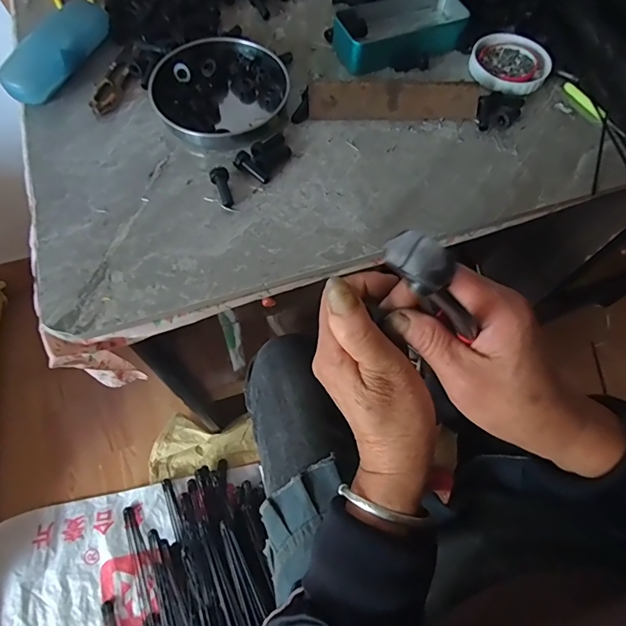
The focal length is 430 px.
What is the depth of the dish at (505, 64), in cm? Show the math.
Opposite edges: (468, 64), (552, 64)
Real size ≈ 9.7 cm
Size in pixels = 552 − 468 = 84 px
Distance from the camera = focal length × real size / size in pixels = 430 × 9.7 / 84 = 49.7 cm
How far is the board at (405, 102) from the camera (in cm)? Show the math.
Opposite edges: (308, 99), (478, 99)
Real size ≈ 18.1 cm
Size in pixels = 478 − 308 = 170 px
Distance from the camera = focal length × real size / size in pixels = 430 × 18.1 / 170 = 45.8 cm
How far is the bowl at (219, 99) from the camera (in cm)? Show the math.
Opposite edges: (147, 92), (289, 92)
Real size ≈ 14.9 cm
Size in pixels = 289 − 147 = 142 px
Distance from the camera = focal length × real size / size in pixels = 430 × 14.9 / 142 = 45.1 cm
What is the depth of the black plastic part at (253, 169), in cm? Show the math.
Opposite edges: (236, 155), (268, 182)
Real size ≈ 4.0 cm
Size in pixels = √((268 − 236)² + (182 − 155)²) = 42 px
Distance from the camera = focal length × real size / size in pixels = 430 × 4.0 / 42 = 41.0 cm
